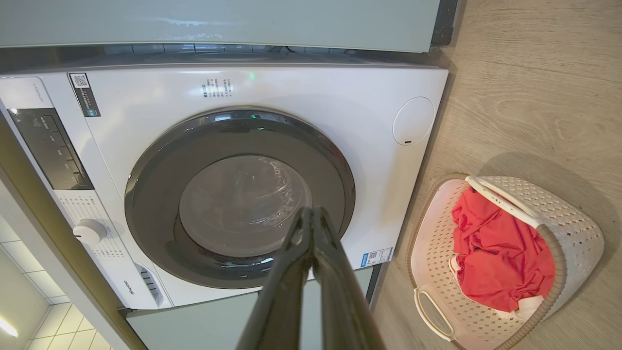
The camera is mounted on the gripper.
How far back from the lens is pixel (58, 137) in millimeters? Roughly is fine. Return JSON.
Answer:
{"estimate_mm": 398}
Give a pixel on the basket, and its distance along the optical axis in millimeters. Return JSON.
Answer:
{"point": [573, 228], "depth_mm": 276}
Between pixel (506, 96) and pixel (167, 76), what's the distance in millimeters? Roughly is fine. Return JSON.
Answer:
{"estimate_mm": 607}
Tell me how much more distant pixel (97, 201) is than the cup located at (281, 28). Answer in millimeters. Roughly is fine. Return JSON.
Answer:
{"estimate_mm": null}
